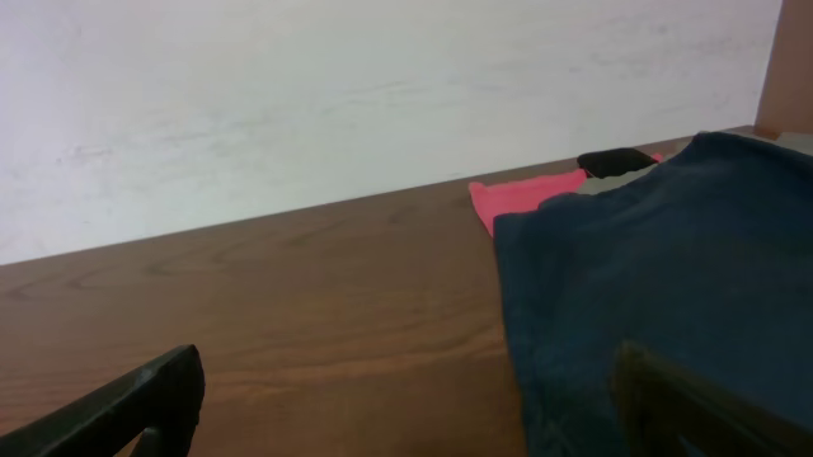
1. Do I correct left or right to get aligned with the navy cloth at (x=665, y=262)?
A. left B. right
B
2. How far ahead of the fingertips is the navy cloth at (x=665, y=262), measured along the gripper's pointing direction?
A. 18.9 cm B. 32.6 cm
A
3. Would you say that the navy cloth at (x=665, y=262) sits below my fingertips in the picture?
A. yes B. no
B
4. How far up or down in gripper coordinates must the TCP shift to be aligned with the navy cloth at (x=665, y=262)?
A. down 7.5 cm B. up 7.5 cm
A
